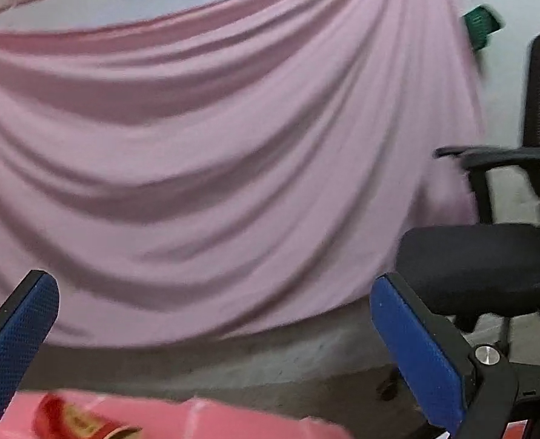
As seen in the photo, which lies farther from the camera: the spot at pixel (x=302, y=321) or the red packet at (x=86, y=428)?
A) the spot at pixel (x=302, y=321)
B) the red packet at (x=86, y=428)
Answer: A
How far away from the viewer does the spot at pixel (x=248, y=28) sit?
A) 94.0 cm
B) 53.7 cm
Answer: A
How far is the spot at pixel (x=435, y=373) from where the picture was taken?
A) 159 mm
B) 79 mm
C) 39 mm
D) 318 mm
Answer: B
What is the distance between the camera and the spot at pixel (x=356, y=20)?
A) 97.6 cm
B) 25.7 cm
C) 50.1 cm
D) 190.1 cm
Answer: A
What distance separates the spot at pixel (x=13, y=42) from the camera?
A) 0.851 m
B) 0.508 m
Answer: A
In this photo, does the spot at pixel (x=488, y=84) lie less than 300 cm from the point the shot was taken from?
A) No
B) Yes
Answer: B
